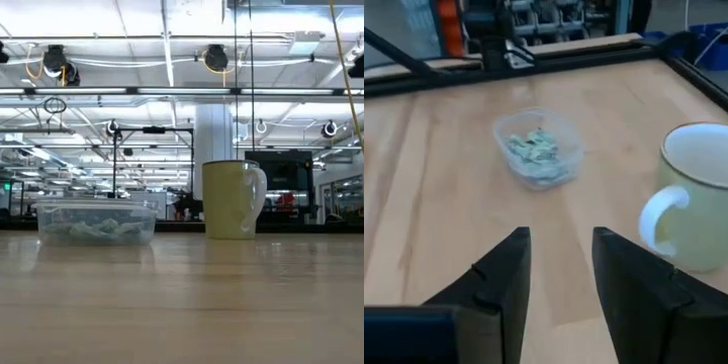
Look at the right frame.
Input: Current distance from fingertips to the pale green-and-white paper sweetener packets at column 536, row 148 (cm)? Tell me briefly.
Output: Roughly 38.3 cm.
